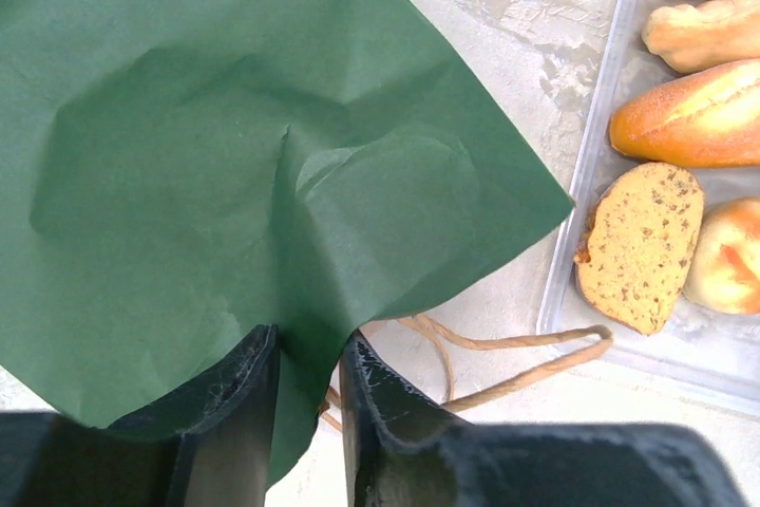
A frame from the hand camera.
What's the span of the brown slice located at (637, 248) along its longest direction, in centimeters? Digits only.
10.9

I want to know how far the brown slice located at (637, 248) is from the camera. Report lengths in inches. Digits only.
11.7

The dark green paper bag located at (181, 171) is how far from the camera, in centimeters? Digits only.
23.0

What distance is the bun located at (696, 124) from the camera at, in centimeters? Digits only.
28.0

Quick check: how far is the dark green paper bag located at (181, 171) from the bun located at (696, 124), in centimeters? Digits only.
31.1

